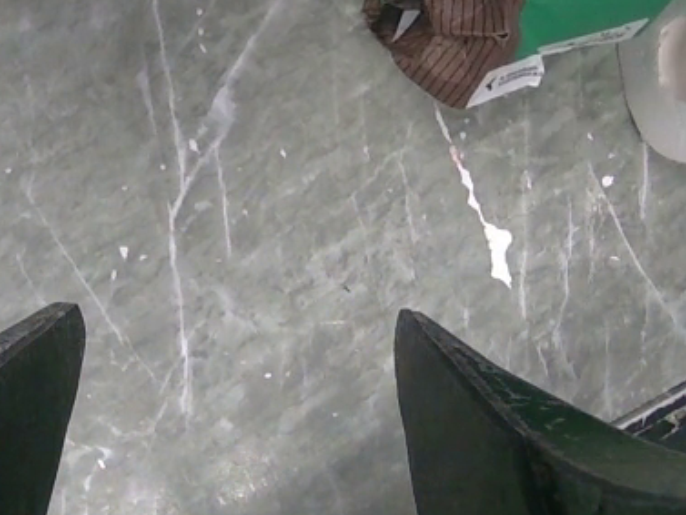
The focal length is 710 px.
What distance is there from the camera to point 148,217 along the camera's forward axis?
36.8 cm

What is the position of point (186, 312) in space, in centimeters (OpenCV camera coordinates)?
(-8.4, 2.9, 37.5)

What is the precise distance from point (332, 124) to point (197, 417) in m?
0.176

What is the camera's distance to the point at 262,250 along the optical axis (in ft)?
1.266

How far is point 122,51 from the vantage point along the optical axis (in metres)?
0.362

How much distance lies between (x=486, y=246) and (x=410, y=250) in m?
0.047

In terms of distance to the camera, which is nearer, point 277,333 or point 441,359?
point 441,359

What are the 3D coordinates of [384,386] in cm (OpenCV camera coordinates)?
(2.3, 7.2, 40.8)

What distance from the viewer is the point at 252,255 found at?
0.384 meters

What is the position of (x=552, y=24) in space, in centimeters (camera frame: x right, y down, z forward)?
(9.6, -10.8, 33.8)

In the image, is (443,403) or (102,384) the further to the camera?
(102,384)

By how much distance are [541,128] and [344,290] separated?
0.152 metres

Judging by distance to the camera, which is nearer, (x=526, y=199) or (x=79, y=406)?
(x=79, y=406)

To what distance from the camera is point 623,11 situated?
35.1 centimetres

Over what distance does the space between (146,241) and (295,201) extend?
84mm

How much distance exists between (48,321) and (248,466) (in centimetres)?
27.9

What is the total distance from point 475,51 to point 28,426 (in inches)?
10.89

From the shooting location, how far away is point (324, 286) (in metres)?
0.396

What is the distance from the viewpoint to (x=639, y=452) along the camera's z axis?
79mm

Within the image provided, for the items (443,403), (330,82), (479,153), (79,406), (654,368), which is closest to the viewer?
(443,403)

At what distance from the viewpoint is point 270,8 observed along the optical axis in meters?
0.383

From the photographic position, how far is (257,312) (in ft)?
1.267

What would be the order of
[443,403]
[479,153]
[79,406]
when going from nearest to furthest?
[443,403]
[79,406]
[479,153]
